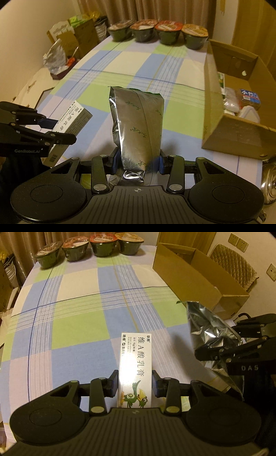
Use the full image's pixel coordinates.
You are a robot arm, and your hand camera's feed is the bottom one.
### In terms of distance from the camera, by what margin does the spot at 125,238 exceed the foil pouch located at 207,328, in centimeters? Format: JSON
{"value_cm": 29.3}

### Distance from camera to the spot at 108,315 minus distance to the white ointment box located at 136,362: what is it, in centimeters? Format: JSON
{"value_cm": 16.8}

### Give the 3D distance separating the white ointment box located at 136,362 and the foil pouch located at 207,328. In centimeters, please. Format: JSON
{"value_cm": 11.5}

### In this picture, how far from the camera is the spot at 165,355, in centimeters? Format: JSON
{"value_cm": 29.0}

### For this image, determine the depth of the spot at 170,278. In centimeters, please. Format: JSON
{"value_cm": 39.9}

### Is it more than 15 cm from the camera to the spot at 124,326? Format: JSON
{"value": true}

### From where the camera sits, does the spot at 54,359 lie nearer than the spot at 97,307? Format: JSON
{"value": true}

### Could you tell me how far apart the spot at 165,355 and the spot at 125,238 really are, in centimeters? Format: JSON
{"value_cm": 56.7}

